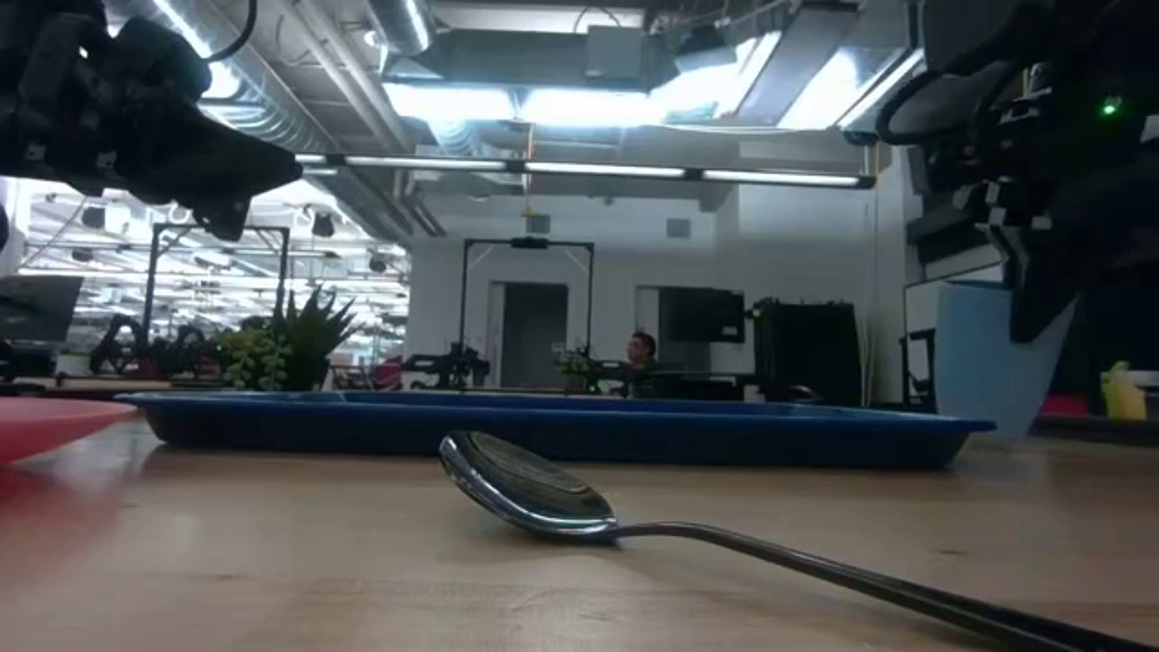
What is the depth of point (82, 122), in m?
0.306
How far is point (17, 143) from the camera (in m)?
0.360
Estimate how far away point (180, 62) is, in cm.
39.9
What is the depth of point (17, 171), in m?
0.375
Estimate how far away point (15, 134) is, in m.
0.358
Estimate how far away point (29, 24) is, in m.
0.370
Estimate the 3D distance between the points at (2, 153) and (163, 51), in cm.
11.3
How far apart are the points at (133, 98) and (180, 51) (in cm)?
6.4
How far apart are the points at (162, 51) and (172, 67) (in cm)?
1.4
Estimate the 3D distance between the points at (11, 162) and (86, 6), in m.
0.119
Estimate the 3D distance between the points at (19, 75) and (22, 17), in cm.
3.6
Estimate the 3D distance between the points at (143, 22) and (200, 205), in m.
0.119
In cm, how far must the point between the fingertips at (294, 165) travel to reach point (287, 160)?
0.9
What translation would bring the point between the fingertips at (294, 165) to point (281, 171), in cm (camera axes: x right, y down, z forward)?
-1.0, 0.3, 0.3
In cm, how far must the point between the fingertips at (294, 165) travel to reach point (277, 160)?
1.2
